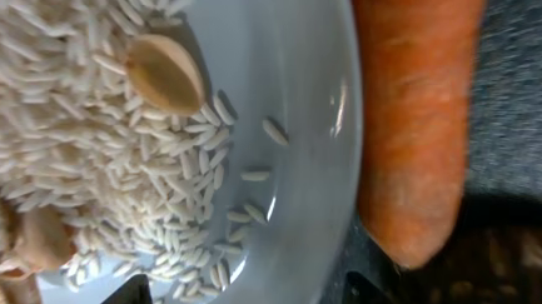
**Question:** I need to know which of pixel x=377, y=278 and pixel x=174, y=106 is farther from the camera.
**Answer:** pixel x=377, y=278

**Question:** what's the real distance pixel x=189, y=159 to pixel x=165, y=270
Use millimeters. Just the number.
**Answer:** 36

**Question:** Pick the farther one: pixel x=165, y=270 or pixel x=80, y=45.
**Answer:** pixel x=165, y=270

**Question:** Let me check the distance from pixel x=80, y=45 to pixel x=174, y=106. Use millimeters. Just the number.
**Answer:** 21

